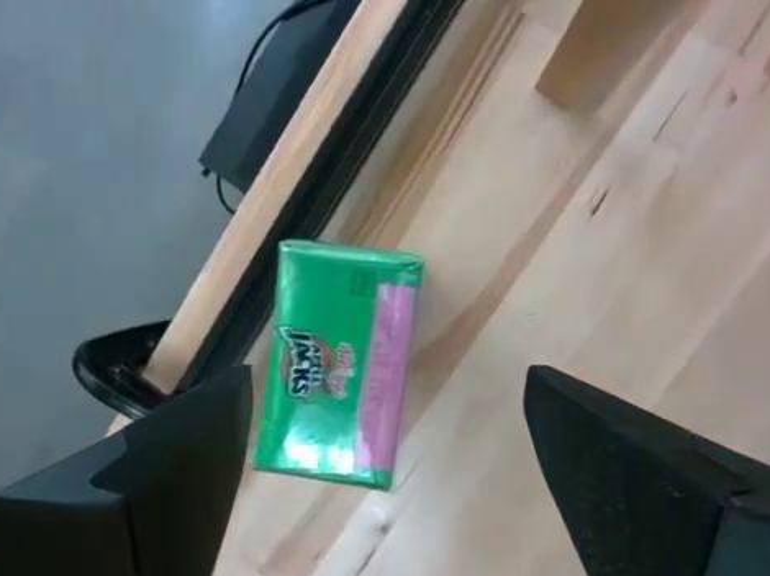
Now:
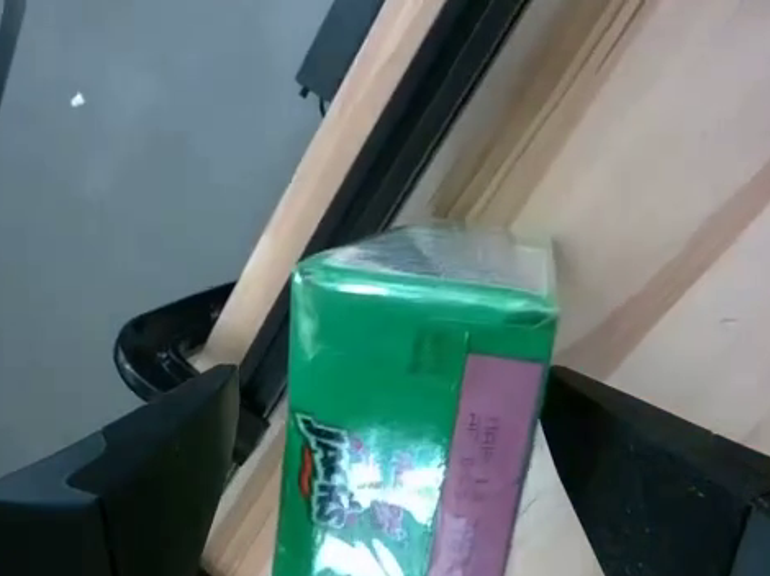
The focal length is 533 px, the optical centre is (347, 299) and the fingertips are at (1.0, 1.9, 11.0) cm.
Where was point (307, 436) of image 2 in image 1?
[287, 339]
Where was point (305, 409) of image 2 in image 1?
[287, 323]
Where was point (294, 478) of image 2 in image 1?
[277, 368]
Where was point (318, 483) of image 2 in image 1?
[293, 368]
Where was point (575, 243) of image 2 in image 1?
[432, 268]
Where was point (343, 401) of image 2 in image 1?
[312, 314]
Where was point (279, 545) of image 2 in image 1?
[265, 420]
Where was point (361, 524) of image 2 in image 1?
[318, 392]
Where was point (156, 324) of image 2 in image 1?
[106, 347]
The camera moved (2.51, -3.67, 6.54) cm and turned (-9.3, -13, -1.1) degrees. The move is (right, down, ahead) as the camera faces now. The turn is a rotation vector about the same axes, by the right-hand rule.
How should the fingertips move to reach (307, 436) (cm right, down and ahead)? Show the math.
In image 1: (287, 339)
Lens distortion: small
Corrected for the turn = (287, 339) rotated by (9.3, 13, 1.1) degrees = (409, 252)
Disparity in y = 252 - 436 = -184 px
Pixels from centre = 252 - 299 = -47 px
Depth = (focal length · move down - pixels from centre · move ahead) / disparity = (533 · (-3.67) - (-47) · 6.54) / (-184) = (-1956.11 - (-307.38)) / (-184) = -1648.73 / (-184) = 9.0 cm
Right of the camera = (x - centre x) · depth / focal length = (307 - 347) · 9.0 / 533 = -0.7 cm
Down from the camera = (y - centre y) · depth / focal length = (436 - 299) · 9.0 / 533 = 2.3 cm
Offset = (right, down, depth) - fingertips = (-0.7, 2.3, 9.0) - (1.0, 1.9, 11.0) = (-1.7, 0.4, -2.0) cm
Between the fingers? yes
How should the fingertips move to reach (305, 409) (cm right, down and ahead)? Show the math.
In image 1: (287, 323)
Lens distortion: small
Corrected for the turn = (287, 323) rotated by (9.3, 13, 1.1) degrees = (409, 236)
Disparity in y = 236 - 409 = -173 px
Pixels from centre = 236 - 299 = -63 px
Depth = (focal length · move down - pixels from centre · move ahead) / disparity = (533 · (-3.67) - (-63) · 6.54) / (-173) = (-1956.11 - (-412.02)) / (-173) = -1544.09 / (-173) = 8.9 cm
Right of the camera = (x - centre x) · depth / focal length = (305 - 347) · 8.9 / 533 = -0.7 cm
Down from the camera = (y - centre y) · depth / focal length = (409 - 299) · 8.9 / 533 = 1.8 cm
Offset = (right, down, depth) - fingertips = (-0.7, 1.8, 8.9) - (1.0, 1.9, 11.0) = (-1.7, -0.1, -2.1) cm
Between the fingers? yes
